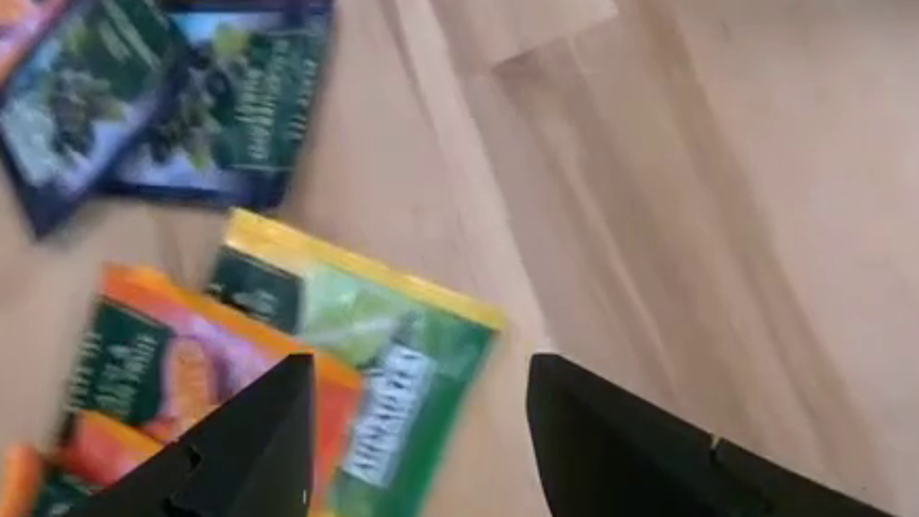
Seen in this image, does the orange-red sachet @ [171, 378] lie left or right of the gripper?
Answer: Left
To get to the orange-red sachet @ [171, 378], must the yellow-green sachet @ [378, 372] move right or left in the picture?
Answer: Left
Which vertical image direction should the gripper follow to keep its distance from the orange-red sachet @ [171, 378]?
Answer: Up
